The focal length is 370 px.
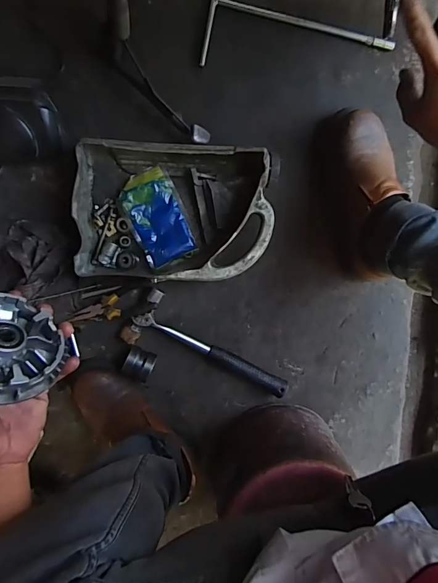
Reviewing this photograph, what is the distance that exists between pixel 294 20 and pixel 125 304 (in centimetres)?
54.6

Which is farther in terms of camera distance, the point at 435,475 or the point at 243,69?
the point at 243,69

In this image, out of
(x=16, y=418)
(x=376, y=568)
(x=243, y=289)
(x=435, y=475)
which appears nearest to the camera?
(x=376, y=568)

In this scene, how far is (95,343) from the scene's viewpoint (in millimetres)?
672

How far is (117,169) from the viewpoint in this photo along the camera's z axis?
62.2cm

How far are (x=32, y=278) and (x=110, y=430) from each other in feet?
0.93

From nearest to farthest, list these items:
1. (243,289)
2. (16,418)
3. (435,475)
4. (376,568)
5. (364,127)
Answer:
(376,568) → (16,418) → (435,475) → (364,127) → (243,289)

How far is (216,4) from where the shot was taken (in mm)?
591

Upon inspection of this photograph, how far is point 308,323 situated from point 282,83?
420mm

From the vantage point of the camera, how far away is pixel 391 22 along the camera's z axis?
0.34 m

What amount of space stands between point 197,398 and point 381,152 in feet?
1.74

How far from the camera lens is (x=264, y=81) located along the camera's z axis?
2.057 ft

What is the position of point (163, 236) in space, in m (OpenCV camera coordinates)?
(-0.093, -0.092, 0.628)

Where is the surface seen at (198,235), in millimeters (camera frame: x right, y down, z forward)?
(-35, -96, 637)

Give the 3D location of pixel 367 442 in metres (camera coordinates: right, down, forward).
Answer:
(0.298, 0.303, 0.745)

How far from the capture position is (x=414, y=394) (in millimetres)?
841

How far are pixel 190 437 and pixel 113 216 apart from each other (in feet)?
1.43

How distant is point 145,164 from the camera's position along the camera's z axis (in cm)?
62.4

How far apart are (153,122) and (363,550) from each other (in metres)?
0.62

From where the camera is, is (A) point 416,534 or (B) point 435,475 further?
(B) point 435,475

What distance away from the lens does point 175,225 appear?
24.73 inches

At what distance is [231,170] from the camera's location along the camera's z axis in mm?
641

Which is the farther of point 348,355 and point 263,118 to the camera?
point 348,355
